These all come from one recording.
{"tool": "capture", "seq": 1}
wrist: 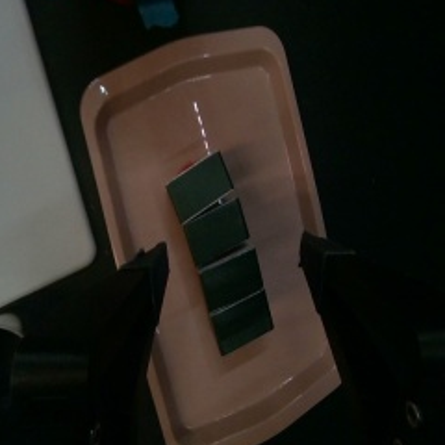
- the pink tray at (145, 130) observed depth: 206 millimetres
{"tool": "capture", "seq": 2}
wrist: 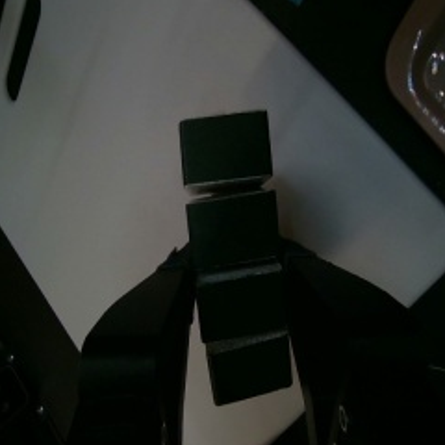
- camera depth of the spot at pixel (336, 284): 93 millimetres
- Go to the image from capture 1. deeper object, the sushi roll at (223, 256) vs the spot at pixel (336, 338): the sushi roll at (223, 256)
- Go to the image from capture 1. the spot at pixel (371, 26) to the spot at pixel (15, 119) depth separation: 57 millimetres
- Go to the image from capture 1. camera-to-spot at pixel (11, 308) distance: 190 millimetres
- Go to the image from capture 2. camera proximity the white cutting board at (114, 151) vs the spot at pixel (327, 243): the spot at pixel (327, 243)
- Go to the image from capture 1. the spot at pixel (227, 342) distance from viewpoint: 188 millimetres
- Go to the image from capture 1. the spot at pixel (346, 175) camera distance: 241 millimetres
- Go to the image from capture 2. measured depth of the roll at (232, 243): 107 millimetres
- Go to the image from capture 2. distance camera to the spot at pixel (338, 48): 166 millimetres
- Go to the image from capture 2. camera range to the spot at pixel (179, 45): 204 millimetres
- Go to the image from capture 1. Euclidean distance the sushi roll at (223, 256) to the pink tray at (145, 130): 88 millimetres
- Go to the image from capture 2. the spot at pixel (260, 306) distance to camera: 108 millimetres
